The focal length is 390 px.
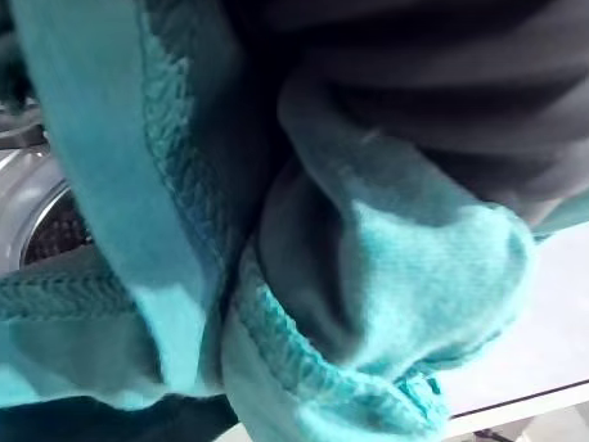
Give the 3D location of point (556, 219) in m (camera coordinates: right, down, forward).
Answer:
(0.050, 0.000, 0.078)

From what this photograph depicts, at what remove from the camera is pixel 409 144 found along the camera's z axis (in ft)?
0.214

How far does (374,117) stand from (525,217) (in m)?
0.030

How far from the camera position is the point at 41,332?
7.3 cm

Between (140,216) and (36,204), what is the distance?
63.3 centimetres

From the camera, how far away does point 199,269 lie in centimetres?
6.7

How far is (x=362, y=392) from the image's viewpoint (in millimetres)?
66

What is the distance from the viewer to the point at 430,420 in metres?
0.074

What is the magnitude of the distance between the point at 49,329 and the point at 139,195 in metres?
0.034

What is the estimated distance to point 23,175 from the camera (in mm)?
594

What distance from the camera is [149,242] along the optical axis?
2.59 inches

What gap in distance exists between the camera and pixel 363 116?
0.065 m

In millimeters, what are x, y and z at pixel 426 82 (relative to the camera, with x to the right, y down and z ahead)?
(20, -21, 60)

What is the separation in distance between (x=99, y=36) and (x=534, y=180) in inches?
2.80

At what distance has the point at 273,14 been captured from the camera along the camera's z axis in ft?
0.208

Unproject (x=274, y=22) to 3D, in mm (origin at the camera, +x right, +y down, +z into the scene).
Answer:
(-3, -33, 64)

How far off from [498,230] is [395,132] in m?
0.023

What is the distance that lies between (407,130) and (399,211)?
0.013 metres
